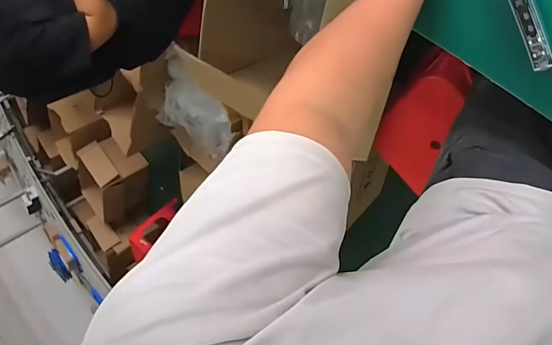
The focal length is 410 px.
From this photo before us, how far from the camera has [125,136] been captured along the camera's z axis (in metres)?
2.02

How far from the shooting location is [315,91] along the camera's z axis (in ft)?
1.01

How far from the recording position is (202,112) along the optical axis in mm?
1653

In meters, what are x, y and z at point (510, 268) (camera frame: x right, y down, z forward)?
(0.160, 0.075, 0.248)

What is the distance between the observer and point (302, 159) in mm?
270

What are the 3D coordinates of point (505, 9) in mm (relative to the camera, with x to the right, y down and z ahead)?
(264, -185, 389)

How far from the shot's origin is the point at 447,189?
19.79 inches

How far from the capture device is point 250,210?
0.803ft

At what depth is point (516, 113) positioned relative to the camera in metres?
0.58

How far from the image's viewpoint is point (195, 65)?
96.4 cm

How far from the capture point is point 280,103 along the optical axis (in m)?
0.32
